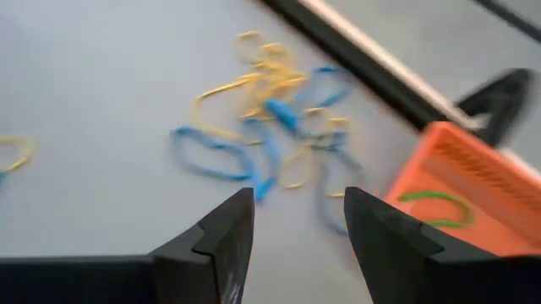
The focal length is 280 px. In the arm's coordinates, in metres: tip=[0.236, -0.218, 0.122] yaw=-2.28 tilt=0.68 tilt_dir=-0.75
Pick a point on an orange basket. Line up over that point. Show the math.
Orange basket: at (473, 190)
Spot straight below the gripper: (280, 223)
Offset right in the picture ≈ 0.160 m
Offset up in the picture ≈ 0.025 m
Picture right, in the arm's axes = (cos(yaw), sin(yaw)) = (cos(-2.28), sin(-2.28)) = (-0.651, -0.759)
Picture up, in the arm's axes = (-sin(yaw), cos(yaw)) = (0.759, -0.651)
Move = offset right × picture right + offset up × picture up = 0.160 × (-0.651, -0.759) + 0.025 × (0.759, -0.651) = (-0.085, -0.138) m
New position = tip + move = (0.236, -0.218) + (-0.085, -0.138) = (0.151, -0.356) m
Length of the move = √((-0.085)² + (-0.138)²) = 0.162 m
Lined up before moving (within 0.02 m)? 0.162 ≥ 0.02, so no
